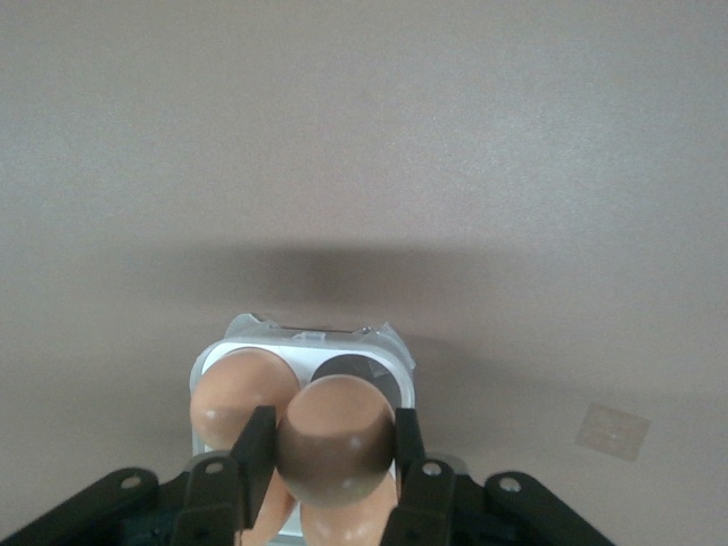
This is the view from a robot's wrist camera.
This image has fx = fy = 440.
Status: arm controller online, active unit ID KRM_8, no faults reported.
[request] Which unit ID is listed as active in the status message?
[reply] The active unit is KRM_8.
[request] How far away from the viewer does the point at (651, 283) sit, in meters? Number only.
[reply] 0.202
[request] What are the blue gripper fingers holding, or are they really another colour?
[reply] Black
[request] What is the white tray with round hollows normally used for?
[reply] Storage
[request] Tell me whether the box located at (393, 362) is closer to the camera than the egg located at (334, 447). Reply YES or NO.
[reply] NO
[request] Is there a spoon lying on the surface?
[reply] No, there is no spoon on the surface.
